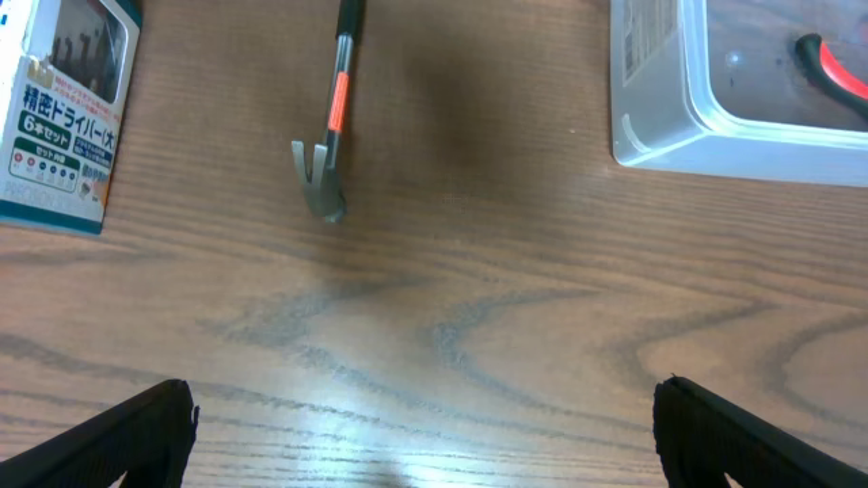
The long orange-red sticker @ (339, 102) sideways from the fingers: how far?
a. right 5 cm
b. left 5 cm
b
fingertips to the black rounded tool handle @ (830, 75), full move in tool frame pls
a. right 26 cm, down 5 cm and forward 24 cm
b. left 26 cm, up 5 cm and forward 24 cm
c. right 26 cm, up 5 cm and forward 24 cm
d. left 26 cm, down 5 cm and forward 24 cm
c
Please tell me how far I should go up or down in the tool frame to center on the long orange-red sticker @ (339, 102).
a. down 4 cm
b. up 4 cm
b
